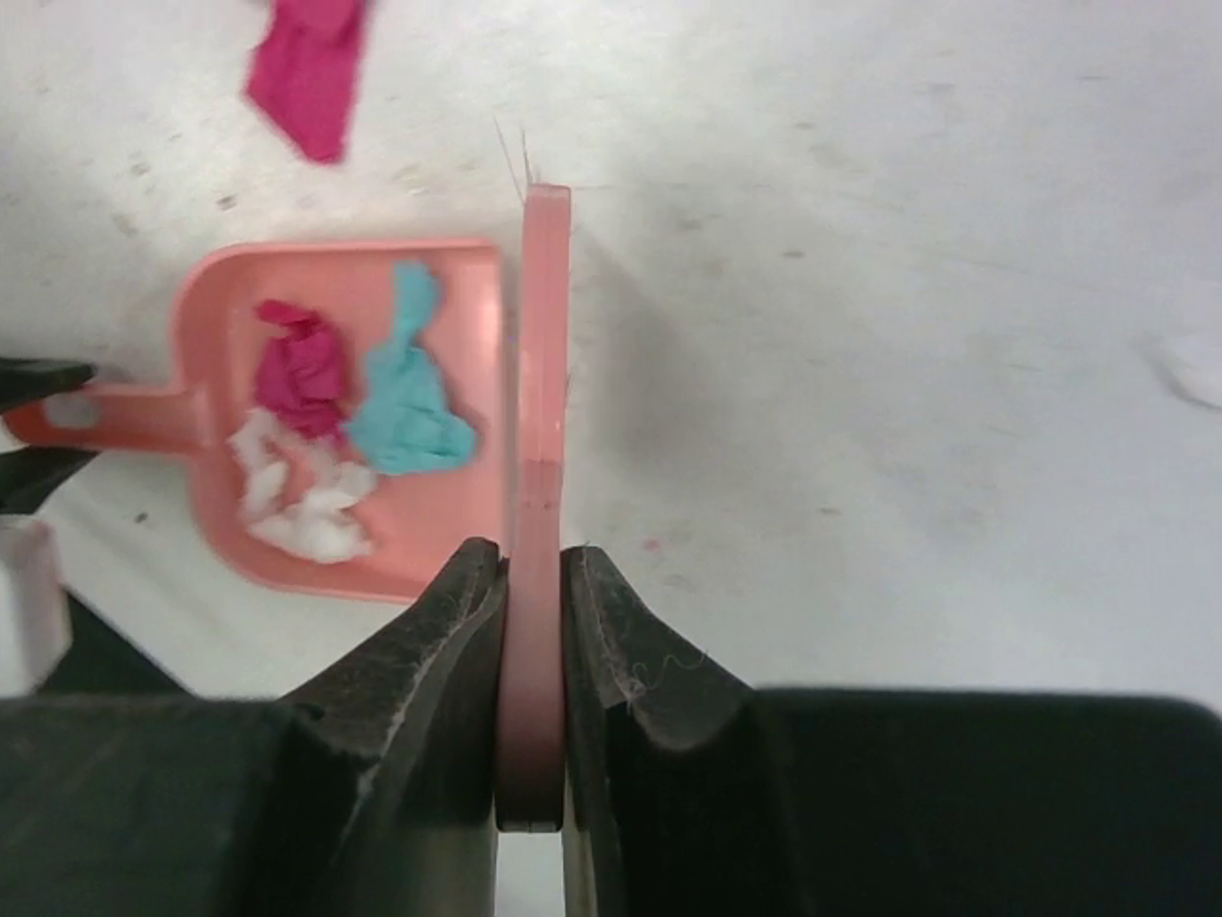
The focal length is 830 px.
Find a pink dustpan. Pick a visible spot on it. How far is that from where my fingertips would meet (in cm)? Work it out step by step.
Where the fingertips would meet: pixel (530, 559), depth ~ 14.9 cm
Pink dustpan: pixel (421, 511), depth ~ 35.9 cm
Ahead = object depth - fingertip depth = 35.9 - 14.9 = 21.0 cm
Right of the fingertips ~ -5.2 cm
Down from the fingertips ~ 0.5 cm
Straight-line distance = sqrt(ahead**2 + right**2 + down**2) = sqrt(21.0**2 + (-5.2)**2 + 0.5**2) = 21.6 cm
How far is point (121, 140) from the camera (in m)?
0.321
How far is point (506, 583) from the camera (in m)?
0.121
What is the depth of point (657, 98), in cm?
30.0
